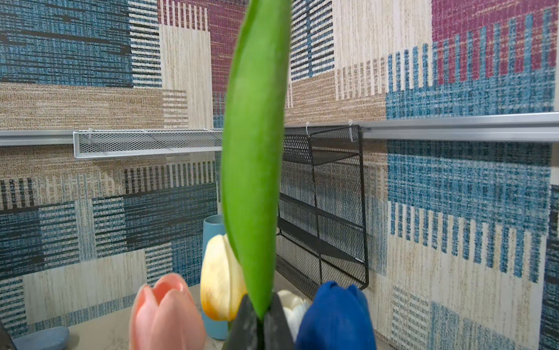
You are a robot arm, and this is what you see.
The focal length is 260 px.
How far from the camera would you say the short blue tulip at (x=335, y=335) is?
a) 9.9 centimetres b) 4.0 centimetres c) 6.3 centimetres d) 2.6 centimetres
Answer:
a
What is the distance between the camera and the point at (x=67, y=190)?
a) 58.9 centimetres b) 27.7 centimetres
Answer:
a
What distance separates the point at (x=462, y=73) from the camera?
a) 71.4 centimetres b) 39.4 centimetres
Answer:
b
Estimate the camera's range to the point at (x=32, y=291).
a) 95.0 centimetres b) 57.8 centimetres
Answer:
b
